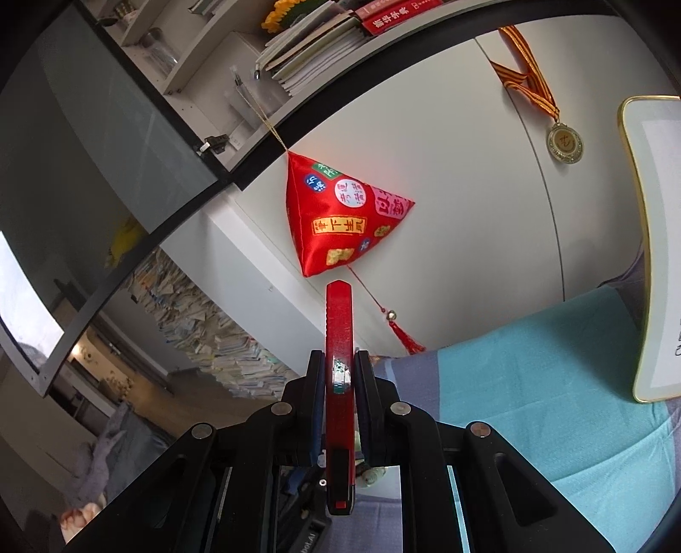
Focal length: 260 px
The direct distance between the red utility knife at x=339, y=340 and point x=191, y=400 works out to 253.4 cm.
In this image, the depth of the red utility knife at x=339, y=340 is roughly 11.5 cm.
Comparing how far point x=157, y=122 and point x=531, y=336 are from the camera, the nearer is point x=531, y=336.
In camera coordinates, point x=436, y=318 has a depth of 56.3 cm.
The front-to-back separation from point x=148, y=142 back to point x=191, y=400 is 166.3 cm.
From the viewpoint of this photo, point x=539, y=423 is 16.5 cm away.
